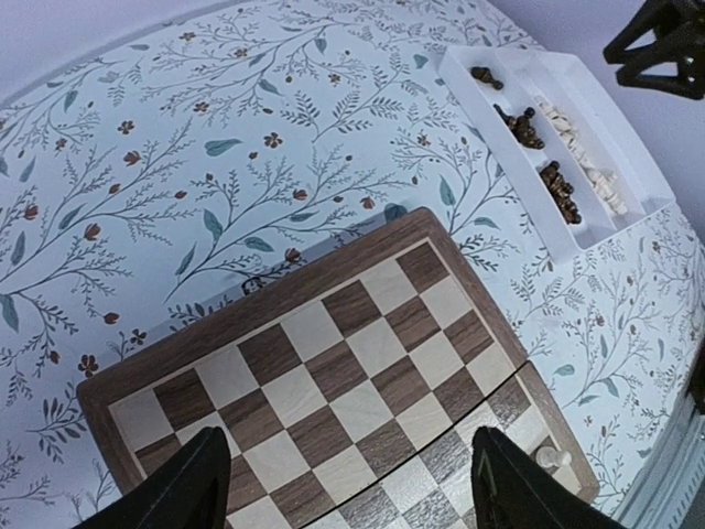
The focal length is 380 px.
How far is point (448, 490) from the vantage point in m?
0.207

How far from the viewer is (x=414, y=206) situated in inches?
12.36

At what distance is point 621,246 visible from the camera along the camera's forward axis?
356mm

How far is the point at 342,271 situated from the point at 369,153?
0.128 meters

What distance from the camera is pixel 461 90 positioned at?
0.370 m

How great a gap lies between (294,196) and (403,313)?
0.415 ft

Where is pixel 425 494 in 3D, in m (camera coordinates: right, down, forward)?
(0.049, 0.150, 0.204)

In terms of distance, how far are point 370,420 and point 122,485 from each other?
0.533ft

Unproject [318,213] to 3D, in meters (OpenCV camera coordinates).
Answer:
(-0.024, -0.036, 0.293)

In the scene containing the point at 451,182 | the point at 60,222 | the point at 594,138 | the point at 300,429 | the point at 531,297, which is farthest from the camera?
the point at 594,138

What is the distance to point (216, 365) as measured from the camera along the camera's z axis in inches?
8.38

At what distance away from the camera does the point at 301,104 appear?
33.5cm

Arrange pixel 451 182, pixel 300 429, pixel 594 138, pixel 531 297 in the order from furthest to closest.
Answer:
pixel 594 138 → pixel 451 182 → pixel 531 297 → pixel 300 429

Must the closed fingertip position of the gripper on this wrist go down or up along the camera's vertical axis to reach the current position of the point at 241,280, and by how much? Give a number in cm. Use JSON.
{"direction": "up", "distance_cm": 3.6}

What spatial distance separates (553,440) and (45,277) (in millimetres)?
411

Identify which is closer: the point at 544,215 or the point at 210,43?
the point at 544,215

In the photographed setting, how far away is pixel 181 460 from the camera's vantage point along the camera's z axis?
2.84 inches

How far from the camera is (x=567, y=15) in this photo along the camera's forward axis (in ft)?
1.531

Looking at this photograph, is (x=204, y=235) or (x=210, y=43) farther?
(x=210, y=43)

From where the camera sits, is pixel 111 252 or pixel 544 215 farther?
pixel 544 215

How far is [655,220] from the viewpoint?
15.54 inches

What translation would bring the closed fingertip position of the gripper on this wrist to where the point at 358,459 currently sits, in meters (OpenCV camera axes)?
(0.005, 0.070, 0.113)

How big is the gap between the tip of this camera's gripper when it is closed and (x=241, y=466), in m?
0.137

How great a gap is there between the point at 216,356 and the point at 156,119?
227mm

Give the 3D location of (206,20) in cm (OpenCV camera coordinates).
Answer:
(-17.1, -28.6, 36.5)

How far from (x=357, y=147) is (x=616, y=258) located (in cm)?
30.8

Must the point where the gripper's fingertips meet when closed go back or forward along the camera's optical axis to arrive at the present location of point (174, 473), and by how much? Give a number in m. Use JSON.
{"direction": "back", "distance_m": 0.027}
